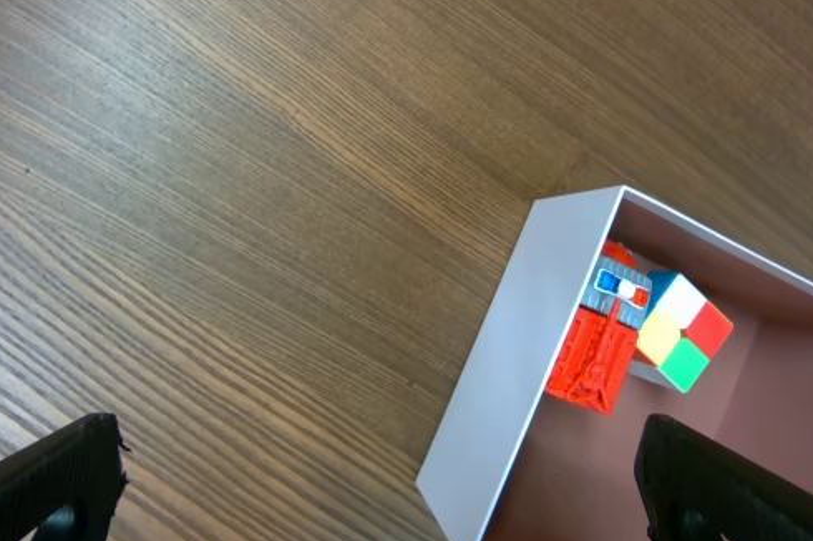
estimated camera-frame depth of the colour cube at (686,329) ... 30.4 cm
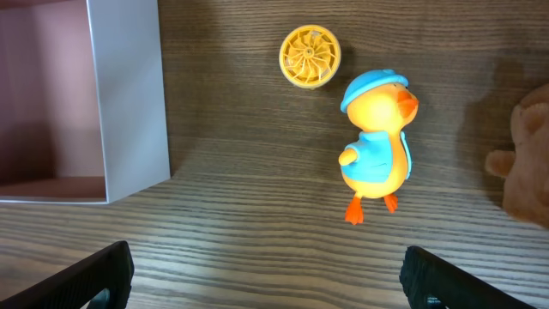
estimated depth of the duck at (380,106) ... 20.7 cm
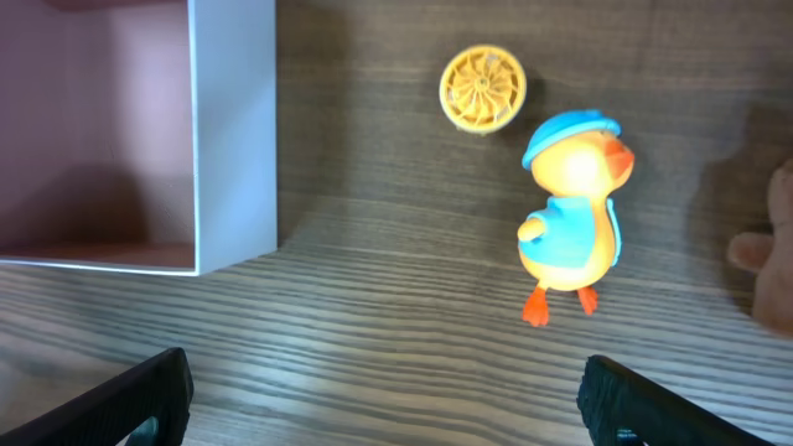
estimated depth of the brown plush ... 23.1 cm
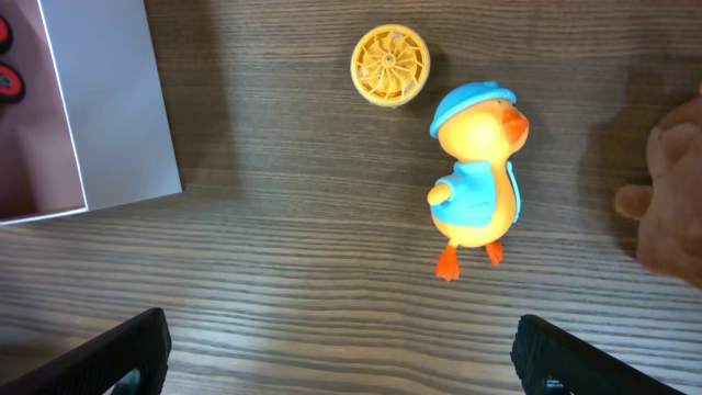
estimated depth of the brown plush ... 20.8 cm
